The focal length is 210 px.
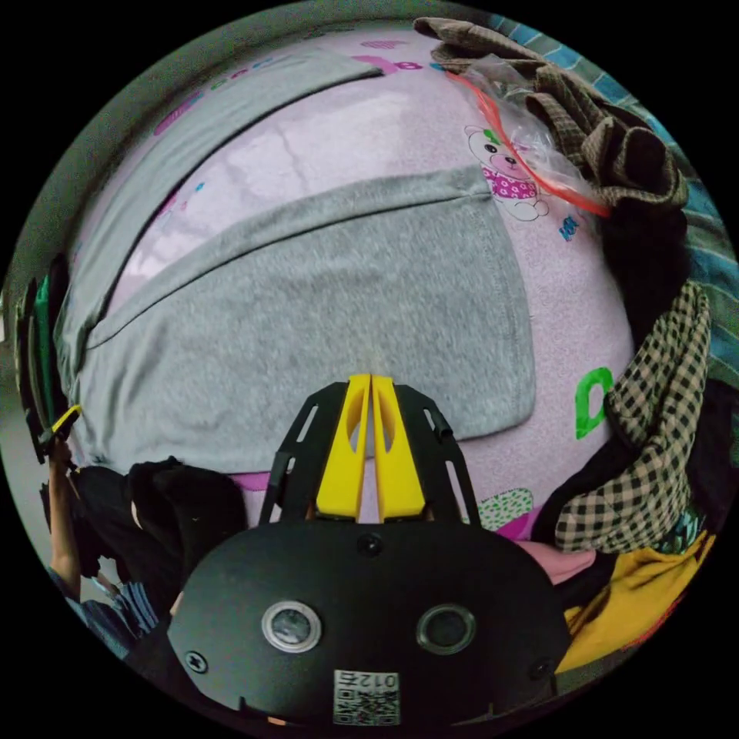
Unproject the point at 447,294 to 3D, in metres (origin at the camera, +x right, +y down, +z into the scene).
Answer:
(0.075, -0.079, 0.196)

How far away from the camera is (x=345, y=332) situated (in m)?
0.209

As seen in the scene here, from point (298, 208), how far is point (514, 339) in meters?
0.276

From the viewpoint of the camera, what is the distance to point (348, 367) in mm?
215

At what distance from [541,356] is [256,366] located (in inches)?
12.76

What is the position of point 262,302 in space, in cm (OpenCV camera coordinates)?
(-12.2, -8.0, 21.3)

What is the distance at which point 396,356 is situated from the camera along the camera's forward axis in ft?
0.692

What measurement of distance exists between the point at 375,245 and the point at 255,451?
283 millimetres

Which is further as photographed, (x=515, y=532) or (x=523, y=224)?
(x=515, y=532)

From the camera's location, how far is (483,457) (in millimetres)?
226

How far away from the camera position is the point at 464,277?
190 millimetres

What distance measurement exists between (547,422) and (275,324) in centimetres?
34.2

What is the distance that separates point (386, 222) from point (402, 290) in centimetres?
7.3

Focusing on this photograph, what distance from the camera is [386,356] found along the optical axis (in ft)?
0.694

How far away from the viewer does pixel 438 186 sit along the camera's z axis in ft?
0.564

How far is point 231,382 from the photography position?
234 mm

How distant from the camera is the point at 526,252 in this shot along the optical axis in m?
0.178

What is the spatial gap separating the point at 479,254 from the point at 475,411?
166mm

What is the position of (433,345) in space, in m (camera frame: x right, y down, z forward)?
(0.061, -0.030, 0.207)
